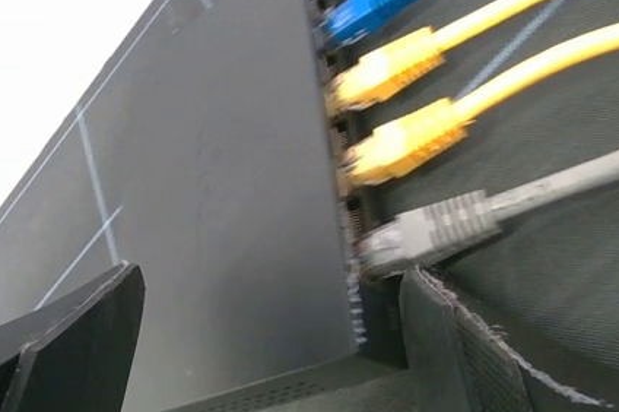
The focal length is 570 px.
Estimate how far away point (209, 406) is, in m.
0.168
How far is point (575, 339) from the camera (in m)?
0.126
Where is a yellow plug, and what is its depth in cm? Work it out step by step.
Location: (399, 63)
Endpoints: (328, 101), (439, 45)
Span in the image = √((439 - 328)² + (101 - 45)²) = 124 px
Actual span ≈ 3.7 cm
Depth = focal length · actual span / span in the image = 570 · 3.7 / 124 = 17.0 cm
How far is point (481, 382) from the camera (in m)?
0.088
